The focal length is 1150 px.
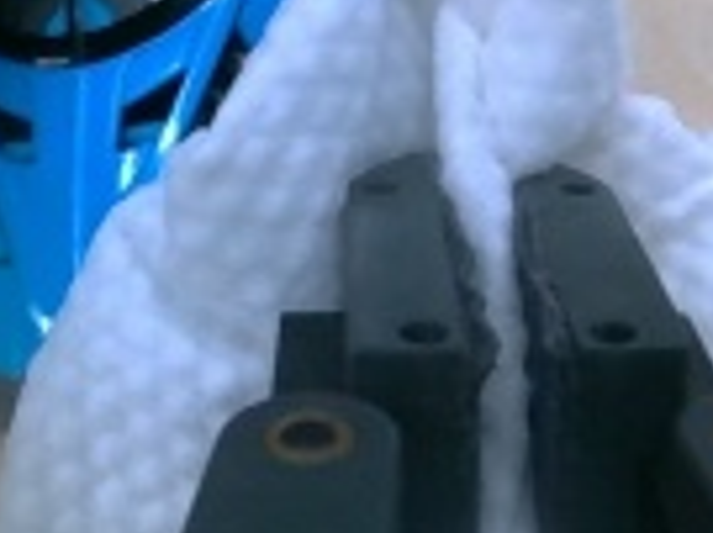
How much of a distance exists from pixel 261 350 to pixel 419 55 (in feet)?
0.084

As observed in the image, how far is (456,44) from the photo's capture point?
87mm

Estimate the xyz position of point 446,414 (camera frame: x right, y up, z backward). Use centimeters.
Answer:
(0.6, -0.9, -7.1)

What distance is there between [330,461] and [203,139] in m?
0.032

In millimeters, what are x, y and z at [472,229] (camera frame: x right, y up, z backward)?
(9, 3, -88)

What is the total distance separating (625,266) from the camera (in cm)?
7.7

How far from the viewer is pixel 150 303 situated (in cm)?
8.8

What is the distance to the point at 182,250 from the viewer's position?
0.287 ft

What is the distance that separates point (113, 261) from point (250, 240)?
1.2 cm

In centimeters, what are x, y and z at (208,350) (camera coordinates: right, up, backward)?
(-1.1, -0.6, -8.8)

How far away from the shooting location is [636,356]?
69mm

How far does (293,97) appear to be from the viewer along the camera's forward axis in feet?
0.278

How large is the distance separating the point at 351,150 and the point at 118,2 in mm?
39

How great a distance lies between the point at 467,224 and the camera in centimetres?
8.8

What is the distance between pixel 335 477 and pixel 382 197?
0.029m

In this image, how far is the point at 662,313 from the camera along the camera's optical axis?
7.2 centimetres

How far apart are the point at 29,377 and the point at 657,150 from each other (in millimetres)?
53

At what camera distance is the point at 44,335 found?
9.6 cm
